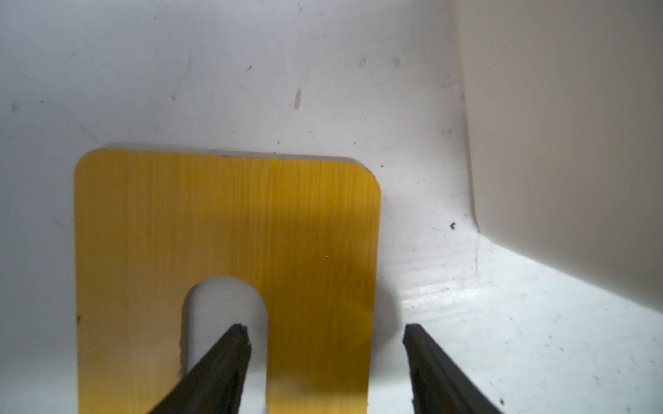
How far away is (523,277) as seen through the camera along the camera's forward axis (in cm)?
10.3

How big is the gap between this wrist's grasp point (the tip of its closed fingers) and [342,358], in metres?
0.02

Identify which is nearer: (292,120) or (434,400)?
(434,400)

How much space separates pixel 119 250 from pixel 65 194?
0.114 ft

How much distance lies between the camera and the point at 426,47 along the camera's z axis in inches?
3.76

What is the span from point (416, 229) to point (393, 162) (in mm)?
29

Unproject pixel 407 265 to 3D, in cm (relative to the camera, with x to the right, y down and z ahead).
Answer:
(3.5, 2.6, 10.2)

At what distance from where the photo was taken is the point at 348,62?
9.6 centimetres

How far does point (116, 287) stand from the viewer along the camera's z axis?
9.6 centimetres

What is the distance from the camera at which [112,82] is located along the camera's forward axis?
0.10 m

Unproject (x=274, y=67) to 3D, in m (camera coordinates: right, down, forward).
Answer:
(-0.022, -0.052, 0.096)

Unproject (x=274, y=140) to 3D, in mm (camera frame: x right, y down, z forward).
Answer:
(-22, -24, 98)

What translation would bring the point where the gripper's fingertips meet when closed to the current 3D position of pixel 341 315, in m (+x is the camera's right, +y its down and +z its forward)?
(0.006, -0.005, 0.004)

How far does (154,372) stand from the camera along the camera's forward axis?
10.0 centimetres

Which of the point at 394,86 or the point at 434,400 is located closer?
the point at 434,400

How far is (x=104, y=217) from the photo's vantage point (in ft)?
0.31

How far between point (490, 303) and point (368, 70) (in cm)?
10.9

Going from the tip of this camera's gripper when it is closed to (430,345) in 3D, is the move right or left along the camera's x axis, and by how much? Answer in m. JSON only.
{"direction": "right", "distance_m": 0.035}

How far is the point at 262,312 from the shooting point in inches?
4.06

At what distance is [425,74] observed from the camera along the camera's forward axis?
96 mm

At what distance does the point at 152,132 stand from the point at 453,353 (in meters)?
0.16

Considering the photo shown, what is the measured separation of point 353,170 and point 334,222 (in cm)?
2.1

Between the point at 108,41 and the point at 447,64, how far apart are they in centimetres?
14.0

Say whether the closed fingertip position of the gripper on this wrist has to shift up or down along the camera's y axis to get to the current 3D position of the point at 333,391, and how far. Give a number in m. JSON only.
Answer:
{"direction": "down", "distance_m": 0.027}

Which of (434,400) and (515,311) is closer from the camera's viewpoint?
(434,400)
